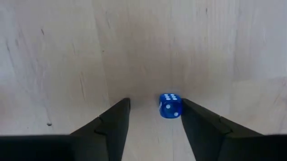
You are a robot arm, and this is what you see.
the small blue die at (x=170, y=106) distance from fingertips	1.7 centimeters
